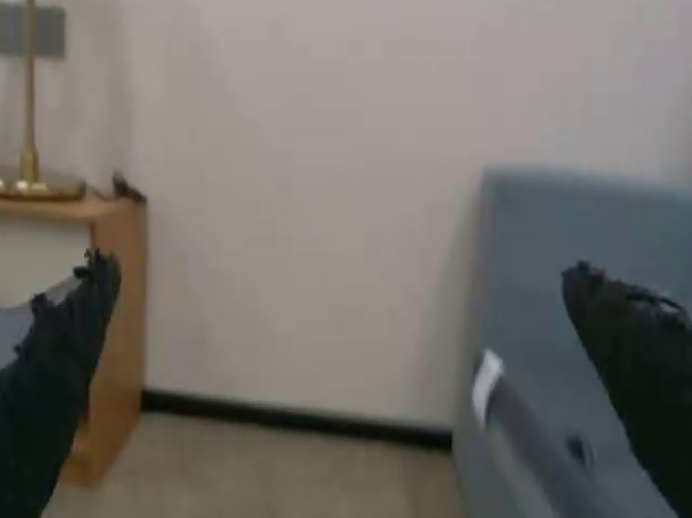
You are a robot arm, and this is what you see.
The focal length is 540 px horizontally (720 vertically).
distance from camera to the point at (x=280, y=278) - 1.35 m.
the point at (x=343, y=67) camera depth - 1.30 m.
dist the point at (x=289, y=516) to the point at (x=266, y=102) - 0.73 m.
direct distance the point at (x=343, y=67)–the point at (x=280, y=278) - 0.42 m.
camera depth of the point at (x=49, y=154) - 1.28 m.
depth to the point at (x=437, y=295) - 1.37 m.
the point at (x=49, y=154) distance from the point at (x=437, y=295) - 1.02 m.
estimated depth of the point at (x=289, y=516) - 1.08 m.
